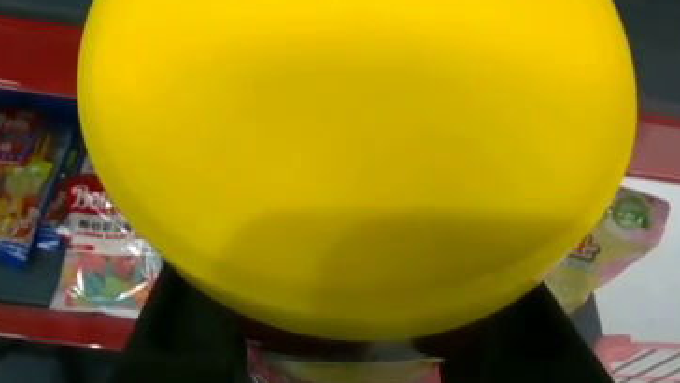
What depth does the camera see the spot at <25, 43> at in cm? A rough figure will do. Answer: 33
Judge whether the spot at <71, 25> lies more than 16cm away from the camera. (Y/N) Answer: Y.
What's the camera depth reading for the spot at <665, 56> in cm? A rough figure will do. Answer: 41
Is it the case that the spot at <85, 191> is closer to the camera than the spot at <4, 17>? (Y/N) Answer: N.
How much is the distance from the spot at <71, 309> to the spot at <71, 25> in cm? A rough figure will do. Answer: 41
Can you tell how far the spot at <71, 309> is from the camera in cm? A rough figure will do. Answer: 65
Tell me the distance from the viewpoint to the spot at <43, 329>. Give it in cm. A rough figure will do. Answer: 66
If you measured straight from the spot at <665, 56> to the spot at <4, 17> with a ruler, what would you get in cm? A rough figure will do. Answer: 40
